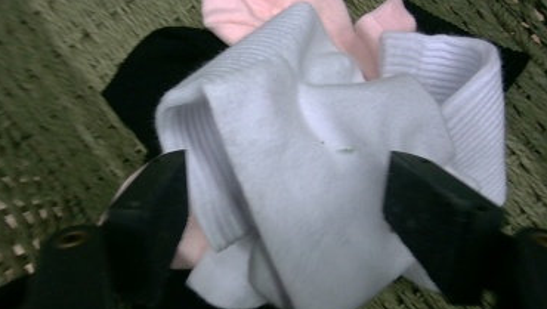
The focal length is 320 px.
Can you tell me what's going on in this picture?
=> Dark gripper fingers are positioned on either side of a pile of white, pink and black knitted fabric items, which look like socks, on a greenish woven surface.
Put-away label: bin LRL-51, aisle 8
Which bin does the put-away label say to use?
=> Bin LRL-51
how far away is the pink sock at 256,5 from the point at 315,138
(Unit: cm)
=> 10.7
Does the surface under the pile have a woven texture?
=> Yes, the surface underneath has a woven texture.
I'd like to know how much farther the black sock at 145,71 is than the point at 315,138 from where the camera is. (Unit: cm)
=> 7.2
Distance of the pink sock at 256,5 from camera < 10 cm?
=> no
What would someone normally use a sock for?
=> Keeping a foot warm and covered.
